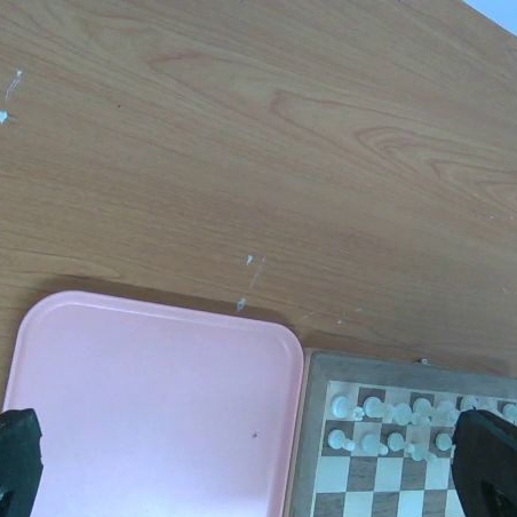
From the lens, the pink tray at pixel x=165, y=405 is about 0.338 m away.
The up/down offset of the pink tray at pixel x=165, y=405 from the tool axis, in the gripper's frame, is 0.159 m down.
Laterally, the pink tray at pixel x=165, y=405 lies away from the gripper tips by 0.061 m to the left.
